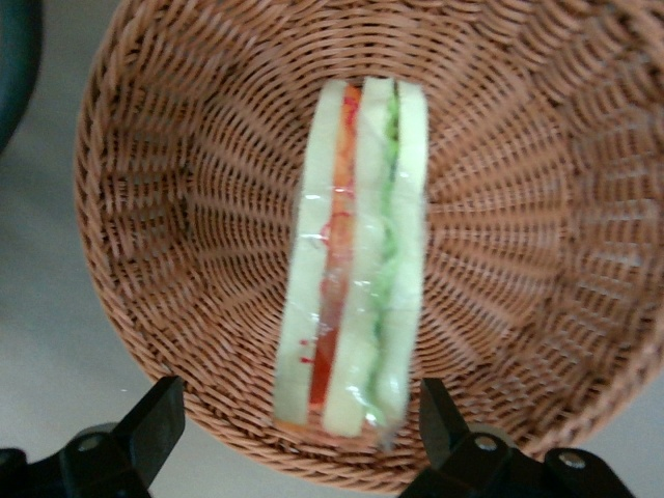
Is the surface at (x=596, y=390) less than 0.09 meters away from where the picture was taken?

No

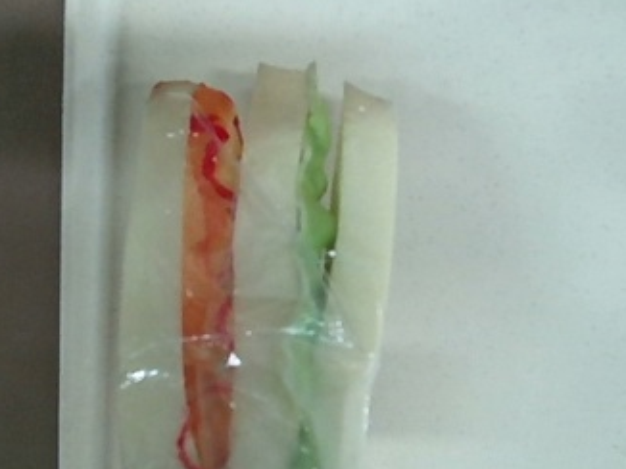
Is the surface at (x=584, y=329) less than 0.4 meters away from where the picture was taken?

Yes

